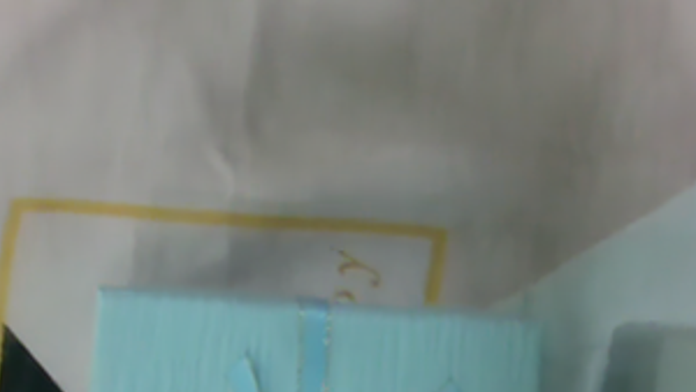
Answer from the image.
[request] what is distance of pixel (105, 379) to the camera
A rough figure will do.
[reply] 34 cm
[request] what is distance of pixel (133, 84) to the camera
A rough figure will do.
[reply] 42 cm
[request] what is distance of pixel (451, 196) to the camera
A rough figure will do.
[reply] 43 cm
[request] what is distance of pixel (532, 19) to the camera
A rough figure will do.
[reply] 44 cm
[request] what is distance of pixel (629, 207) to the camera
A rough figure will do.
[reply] 43 cm
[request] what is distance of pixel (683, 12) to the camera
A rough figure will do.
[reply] 44 cm
